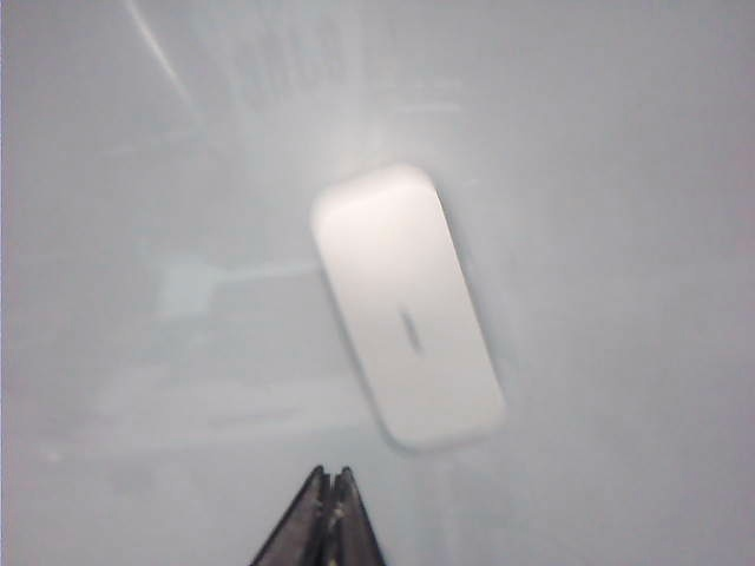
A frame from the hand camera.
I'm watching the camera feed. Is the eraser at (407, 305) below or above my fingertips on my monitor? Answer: above
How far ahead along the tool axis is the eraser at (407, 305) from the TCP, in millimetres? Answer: 160 mm
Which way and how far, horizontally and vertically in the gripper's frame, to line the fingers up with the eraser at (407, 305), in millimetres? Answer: right: 17 mm, down: 68 mm
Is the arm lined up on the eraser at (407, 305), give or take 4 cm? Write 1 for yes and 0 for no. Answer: 0
